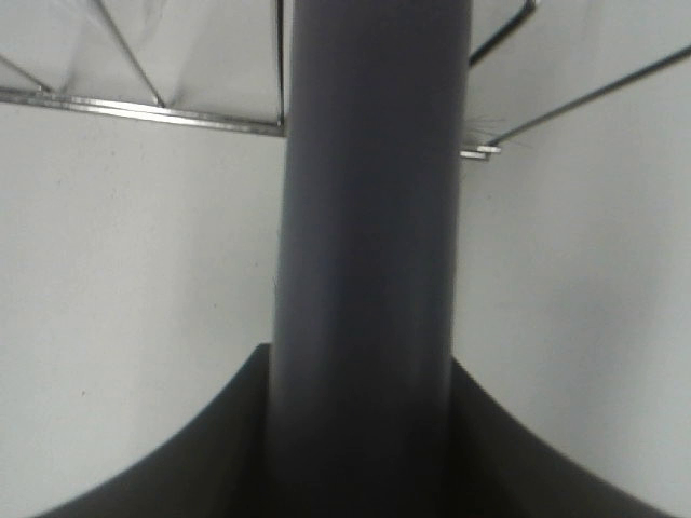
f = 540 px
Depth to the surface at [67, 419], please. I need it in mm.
191 mm
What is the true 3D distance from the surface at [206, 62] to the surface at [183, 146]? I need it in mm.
31 mm
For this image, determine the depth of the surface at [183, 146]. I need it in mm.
192 mm
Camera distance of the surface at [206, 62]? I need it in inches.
7.6 in
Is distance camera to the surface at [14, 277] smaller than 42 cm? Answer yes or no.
Yes
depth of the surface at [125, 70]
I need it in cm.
18.9 cm
